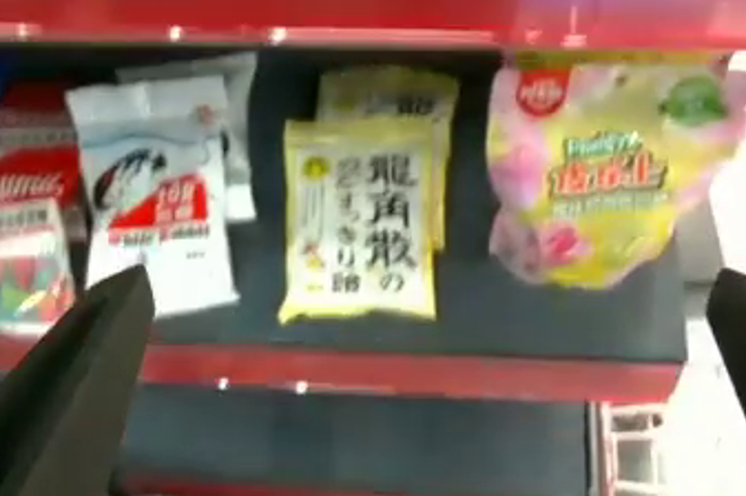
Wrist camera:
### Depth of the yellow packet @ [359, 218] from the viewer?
Looking through the camera, the yellow packet @ [359, 218] is about 63.1 centimeters away.

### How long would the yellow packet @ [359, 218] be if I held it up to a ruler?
Along its longest axis, the yellow packet @ [359, 218] measures 17.8 centimeters.

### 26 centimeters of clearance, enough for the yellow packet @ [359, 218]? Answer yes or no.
yes

